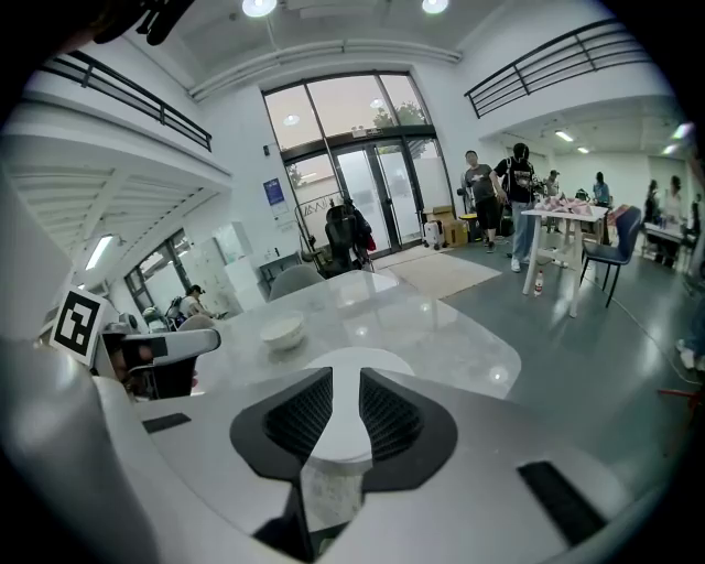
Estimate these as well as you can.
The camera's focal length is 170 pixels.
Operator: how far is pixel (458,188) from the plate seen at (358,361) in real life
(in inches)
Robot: 165.6
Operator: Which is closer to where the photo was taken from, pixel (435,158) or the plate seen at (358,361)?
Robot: plate seen at (358,361)
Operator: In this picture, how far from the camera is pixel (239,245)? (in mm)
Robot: 2479
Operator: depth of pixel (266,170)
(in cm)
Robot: 245.3
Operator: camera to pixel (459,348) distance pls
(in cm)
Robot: 20.2
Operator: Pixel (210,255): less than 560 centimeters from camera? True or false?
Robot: True
